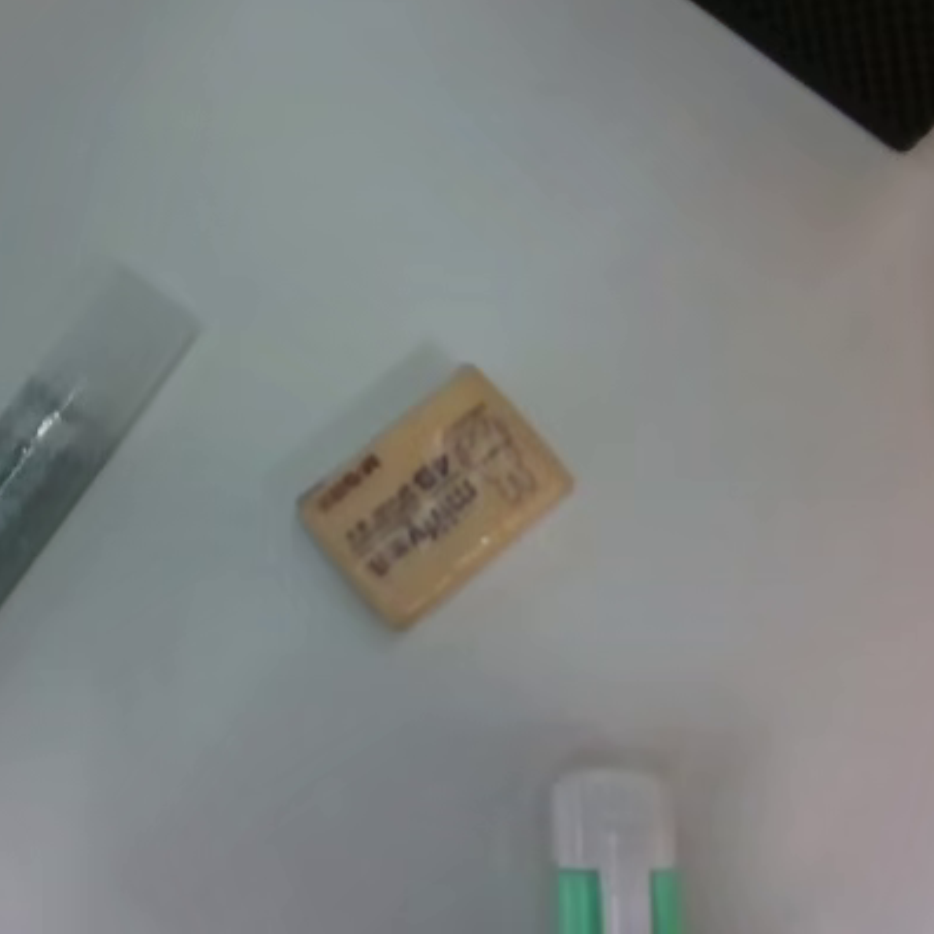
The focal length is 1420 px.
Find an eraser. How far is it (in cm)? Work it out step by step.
Location: (449, 487)
Endpoints: (342, 573), (525, 420)
Span in pixels = √((525 − 342)² + (573 − 420)²) = 239 px
Real span ≈ 3.2 cm
Depth = focal length × real span / span in pixels = 1420 × 3.2 / 239 = 19.0 cm
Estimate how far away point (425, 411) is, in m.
0.19
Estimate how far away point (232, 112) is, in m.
0.21
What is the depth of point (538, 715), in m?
0.19
